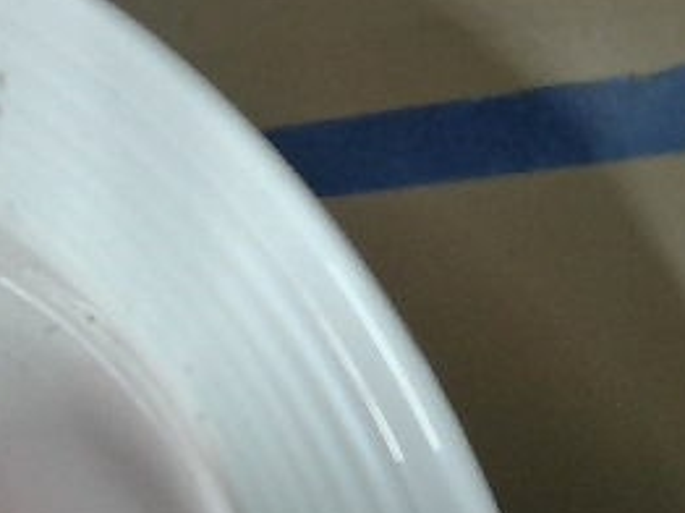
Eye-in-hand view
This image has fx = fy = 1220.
Query: What is the depth value of the surface at (14, 168)? Roughly is fine.
Result: 143 mm
Query: Who is nearer to the camera, the surface at (296, 375) or the surface at (113, 461)?
Result: the surface at (296, 375)
Query: Which is the more distant of the surface at (618, 255) and the surface at (132, 11)?
Result: the surface at (132, 11)
